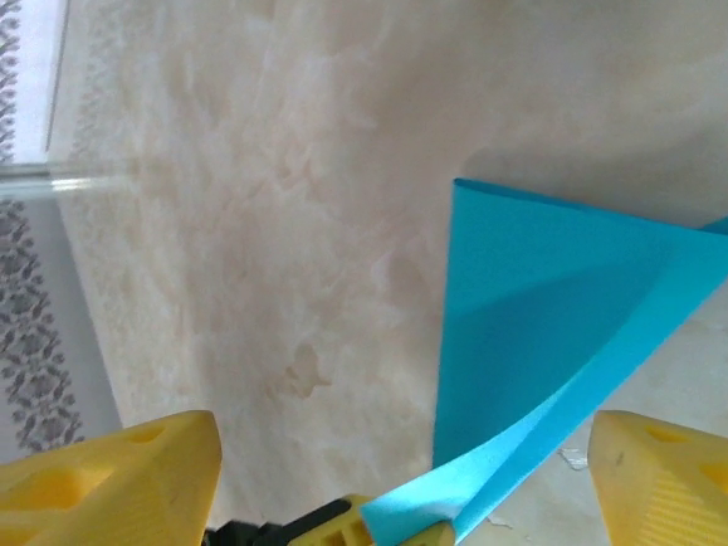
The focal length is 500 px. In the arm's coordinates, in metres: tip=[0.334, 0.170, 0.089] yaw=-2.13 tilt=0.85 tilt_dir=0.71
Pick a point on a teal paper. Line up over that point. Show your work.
Teal paper: at (566, 293)
Spot straight below the gripper: (591, 331)
Offset right in the picture ≈ -0.008 m
Offset up in the picture ≈ 0.009 m
Picture right, in the arm's axes = (cos(yaw), sin(yaw)) = (cos(-2.13), sin(-2.13)) = (-0.531, -0.848)
Picture up, in the arm's axes = (-sin(yaw), cos(yaw)) = (0.848, -0.531)
Move = offset right * picture right + offset up * picture up = -0.008 * (-0.531, -0.848) + 0.009 * (0.848, -0.531) = (0.012, 0.002) m
New position = tip + move = (0.334, 0.170) + (0.012, 0.002) = (0.346, 0.172) m
Distance to move = sqrt(0.012^2 + 0.002^2) = 0.012 m
Lined up before moving (within 0.02 m)? 0.012 < 0.02, so yes
